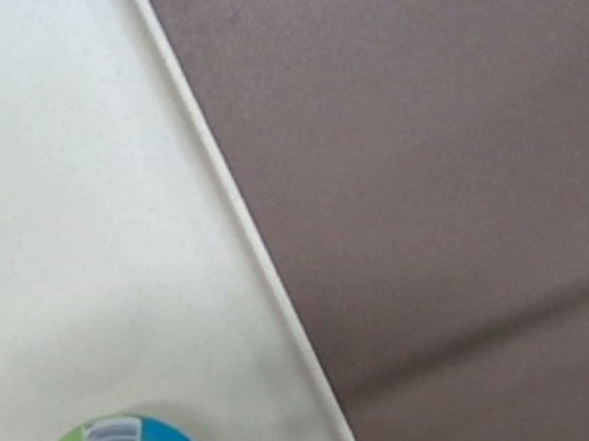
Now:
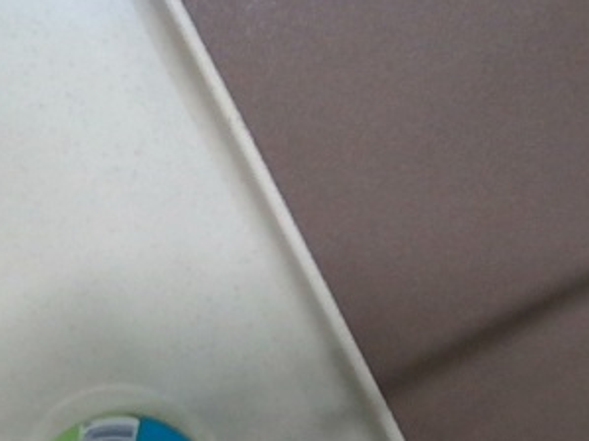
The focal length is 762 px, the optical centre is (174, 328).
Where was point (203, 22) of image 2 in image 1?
[209, 105]
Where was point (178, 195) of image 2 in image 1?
[183, 245]
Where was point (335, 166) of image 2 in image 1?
[314, 226]
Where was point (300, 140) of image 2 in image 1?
[285, 204]
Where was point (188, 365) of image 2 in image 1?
[186, 384]
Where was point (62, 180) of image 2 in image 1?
[88, 228]
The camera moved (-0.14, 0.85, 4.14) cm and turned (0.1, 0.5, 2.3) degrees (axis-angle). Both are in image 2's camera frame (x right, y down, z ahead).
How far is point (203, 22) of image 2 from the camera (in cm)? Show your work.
Match in image 1: (209, 105)
Lens distortion: small
With the camera's turn undone = (209, 105) rotated by (-0.1, -0.5, -2.3) degrees = (193, 105)
Disparity in y = 105 - 22 = 83 px
Pixels from centre = 105 - 328 = -223 px
Depth = (focal length × move down - pixels from centre × move ahead) / disparity = (762 × 0.85 - (-223) × 4.14) / 83 = (647.7 - (-923.22)) / 83 = 1570.92 / 83 = 18.9 cm
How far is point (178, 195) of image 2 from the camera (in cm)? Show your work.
Match in image 1: (183, 245)
Lens distortion: small
With the camera's turn undone = (183, 245) rotated by (-0.1, -0.5, -2.3) degrees = (173, 246)
Disparity in y = 246 - 195 = 51 px
Pixels from centre = 246 - 328 = -82 px
Depth = (focal length × move down - pixels from centre × move ahead) / disparity = (762 × 0.85 - (-82) × 4.14) / 51 = (647.7 - (-339.48)) / 51 = 987.18 / 51 = 19.4 cm
